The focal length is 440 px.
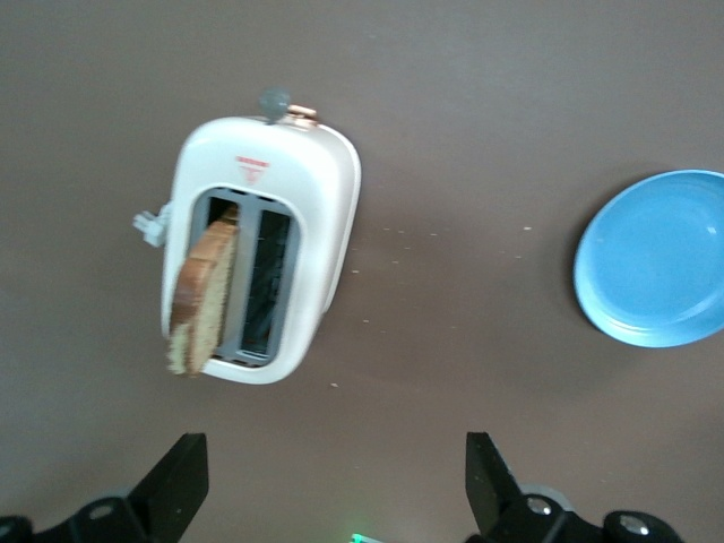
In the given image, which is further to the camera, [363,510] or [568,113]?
[363,510]

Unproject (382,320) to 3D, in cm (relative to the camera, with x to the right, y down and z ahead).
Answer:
(2.1, 5.4, 53.7)

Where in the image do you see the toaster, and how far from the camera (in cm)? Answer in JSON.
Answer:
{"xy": [266, 242], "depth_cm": 35.8}

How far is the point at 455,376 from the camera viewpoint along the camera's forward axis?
0.56m

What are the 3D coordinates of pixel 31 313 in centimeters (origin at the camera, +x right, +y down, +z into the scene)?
(-44.0, 4.9, 57.1)

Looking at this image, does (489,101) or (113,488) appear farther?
(113,488)

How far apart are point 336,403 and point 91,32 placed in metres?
0.51

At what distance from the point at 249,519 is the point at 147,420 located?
0.22 m

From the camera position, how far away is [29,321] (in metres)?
0.57

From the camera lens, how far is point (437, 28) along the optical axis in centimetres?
43.1

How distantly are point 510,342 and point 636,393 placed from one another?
17.5cm

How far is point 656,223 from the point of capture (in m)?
0.47

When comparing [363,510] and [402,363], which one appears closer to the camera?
[402,363]

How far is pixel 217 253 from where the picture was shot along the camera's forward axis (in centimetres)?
31.0

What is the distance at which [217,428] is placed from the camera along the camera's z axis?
609mm

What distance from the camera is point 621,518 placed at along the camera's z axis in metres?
0.10

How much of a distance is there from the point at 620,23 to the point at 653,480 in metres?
0.56

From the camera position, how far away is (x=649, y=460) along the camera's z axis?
0.57 meters
